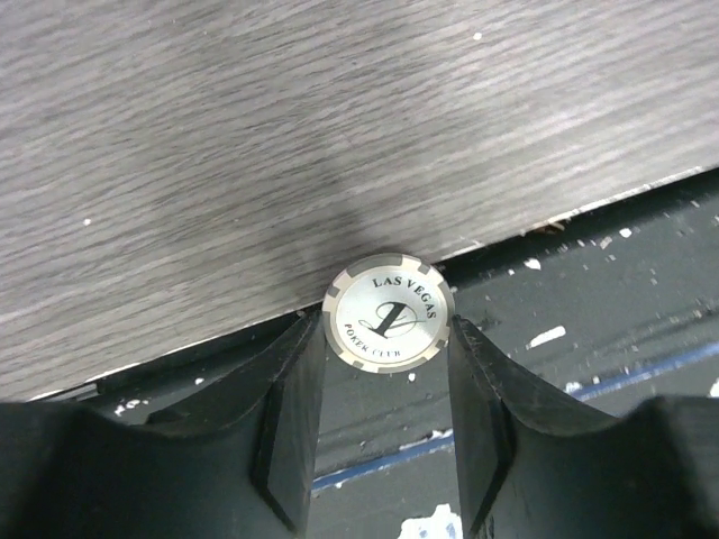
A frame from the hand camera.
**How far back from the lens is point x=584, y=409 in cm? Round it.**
8 centimeters.

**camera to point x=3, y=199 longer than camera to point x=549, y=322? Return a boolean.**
False

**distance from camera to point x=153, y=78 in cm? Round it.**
12 centimeters.

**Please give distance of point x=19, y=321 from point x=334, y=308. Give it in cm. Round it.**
9 centimeters.

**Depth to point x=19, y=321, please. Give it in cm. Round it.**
15 centimeters.

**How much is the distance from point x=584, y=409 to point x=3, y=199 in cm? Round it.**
15 centimeters.

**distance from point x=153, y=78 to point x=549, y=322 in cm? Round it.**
14 centimeters.

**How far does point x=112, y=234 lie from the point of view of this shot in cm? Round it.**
14 centimeters.

